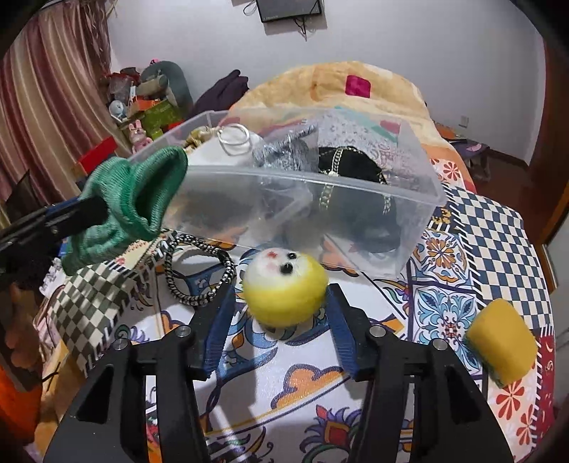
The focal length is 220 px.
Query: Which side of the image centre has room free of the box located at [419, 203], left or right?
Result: Left
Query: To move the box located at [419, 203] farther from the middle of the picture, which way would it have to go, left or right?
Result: Right
